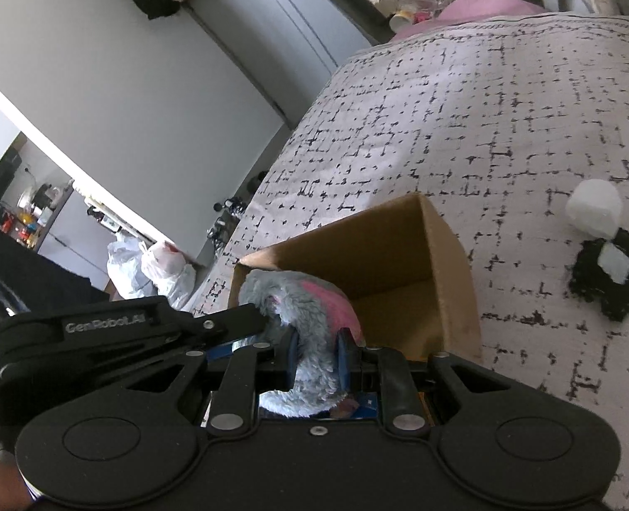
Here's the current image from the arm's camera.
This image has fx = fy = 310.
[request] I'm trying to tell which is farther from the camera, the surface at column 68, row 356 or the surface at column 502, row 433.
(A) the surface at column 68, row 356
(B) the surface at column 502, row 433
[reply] A
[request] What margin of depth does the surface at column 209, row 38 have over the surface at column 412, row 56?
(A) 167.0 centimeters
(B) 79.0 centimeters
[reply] B
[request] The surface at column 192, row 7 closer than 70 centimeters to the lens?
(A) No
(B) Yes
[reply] A
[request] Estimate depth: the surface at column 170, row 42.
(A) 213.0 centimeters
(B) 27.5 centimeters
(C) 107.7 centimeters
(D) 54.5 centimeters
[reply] C
